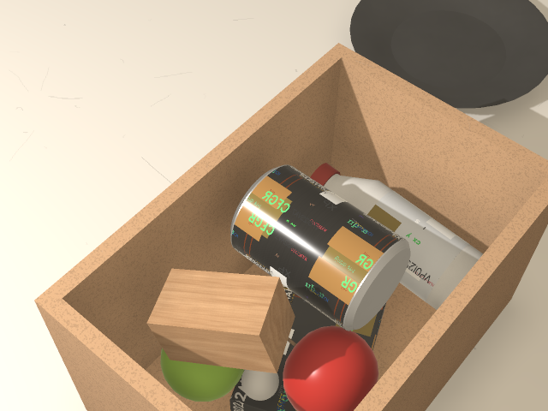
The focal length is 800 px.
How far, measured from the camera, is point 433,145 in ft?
1.96

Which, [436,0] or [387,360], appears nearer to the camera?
[387,360]

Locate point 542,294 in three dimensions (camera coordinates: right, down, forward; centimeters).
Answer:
(22.9, 7.6, 67.9)

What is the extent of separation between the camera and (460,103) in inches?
30.91

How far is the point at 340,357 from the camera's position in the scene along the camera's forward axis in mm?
522

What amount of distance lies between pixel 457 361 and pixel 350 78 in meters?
0.23

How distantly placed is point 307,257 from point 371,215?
0.10m

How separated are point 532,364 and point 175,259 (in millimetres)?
301

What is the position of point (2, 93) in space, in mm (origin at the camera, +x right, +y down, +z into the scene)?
(-279, -115, 818)

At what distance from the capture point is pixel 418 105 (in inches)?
22.92

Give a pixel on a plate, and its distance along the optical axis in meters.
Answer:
[456, 46], 0.857 meters

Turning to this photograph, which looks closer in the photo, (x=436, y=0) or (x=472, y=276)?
(x=472, y=276)

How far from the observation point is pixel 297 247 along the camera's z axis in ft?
1.74

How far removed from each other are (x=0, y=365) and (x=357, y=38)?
47.7 cm

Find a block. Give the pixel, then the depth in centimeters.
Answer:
(223, 319), 49.1 centimeters

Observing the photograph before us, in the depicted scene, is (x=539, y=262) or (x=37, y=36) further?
(x=37, y=36)

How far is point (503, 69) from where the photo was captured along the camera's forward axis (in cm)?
83.5

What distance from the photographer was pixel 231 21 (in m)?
0.89

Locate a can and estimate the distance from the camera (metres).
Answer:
(319, 246), 0.525 metres

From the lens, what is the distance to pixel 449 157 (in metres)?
0.59
